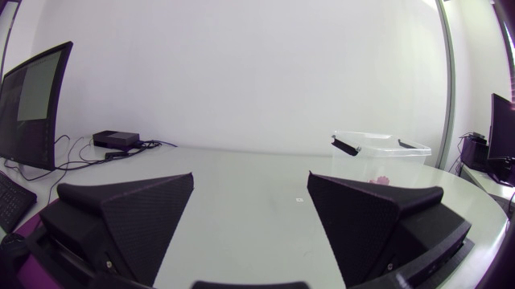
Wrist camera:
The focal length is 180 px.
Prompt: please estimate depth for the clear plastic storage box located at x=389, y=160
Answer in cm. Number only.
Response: 29.6

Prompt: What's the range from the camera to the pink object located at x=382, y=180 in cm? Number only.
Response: 31.6

